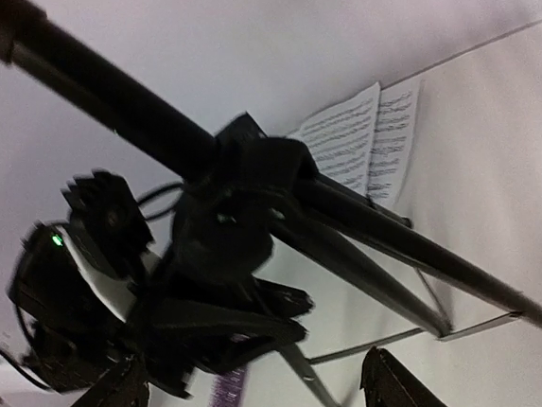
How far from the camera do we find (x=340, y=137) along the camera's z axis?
1.900ft

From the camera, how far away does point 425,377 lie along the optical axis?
0.275 m

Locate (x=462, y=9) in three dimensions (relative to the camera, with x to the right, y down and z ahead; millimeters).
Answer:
(317, -316, 406)

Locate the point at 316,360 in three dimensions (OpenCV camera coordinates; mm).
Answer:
(59, 198, 378)

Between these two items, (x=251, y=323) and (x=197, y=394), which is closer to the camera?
(x=251, y=323)

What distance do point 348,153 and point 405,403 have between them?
50.5 centimetres

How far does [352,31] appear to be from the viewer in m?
0.501

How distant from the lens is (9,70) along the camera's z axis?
61.8 centimetres

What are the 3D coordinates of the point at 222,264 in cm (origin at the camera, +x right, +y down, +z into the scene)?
(-1.7, 2.1, 11.2)

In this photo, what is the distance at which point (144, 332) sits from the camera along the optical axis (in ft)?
0.528

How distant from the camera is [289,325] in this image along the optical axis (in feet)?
0.519

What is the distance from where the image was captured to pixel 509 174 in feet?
1.026

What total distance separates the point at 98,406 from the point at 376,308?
353mm

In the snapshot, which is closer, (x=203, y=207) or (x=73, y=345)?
(x=203, y=207)

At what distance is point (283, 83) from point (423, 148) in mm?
325

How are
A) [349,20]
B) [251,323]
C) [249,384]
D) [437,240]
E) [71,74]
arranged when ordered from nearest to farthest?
[71,74], [251,323], [437,240], [249,384], [349,20]

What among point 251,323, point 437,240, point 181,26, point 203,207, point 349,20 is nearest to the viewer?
point 203,207

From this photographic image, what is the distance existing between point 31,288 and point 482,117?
530 mm

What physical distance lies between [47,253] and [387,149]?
18.14 inches

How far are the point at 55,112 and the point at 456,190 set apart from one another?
900 mm

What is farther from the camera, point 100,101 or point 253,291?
point 253,291

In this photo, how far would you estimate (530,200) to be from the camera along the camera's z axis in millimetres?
280

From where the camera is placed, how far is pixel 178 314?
0.533 ft
